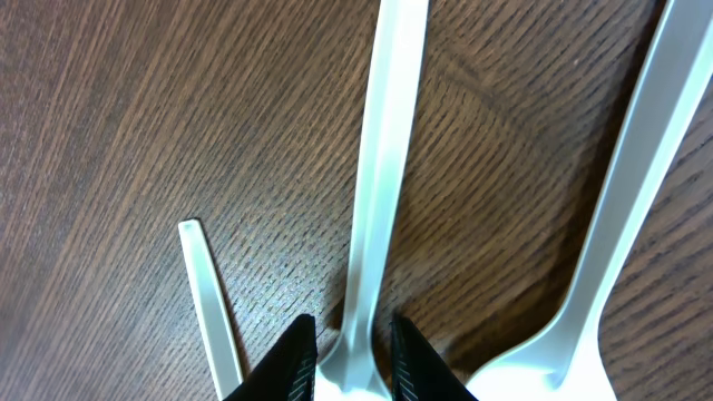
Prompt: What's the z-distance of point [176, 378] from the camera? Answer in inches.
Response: 4.9 in

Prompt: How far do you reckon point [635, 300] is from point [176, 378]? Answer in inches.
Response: 5.5 in

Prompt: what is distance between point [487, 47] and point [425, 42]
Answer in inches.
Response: 0.5 in

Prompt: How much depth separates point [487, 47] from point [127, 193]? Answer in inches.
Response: 1.3 in

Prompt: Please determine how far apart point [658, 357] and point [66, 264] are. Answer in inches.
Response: 7.1 in

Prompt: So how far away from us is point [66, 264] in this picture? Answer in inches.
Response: 5.0 in

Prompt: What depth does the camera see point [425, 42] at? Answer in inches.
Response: 3.2 in

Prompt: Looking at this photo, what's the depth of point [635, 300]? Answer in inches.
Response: 3.3 in

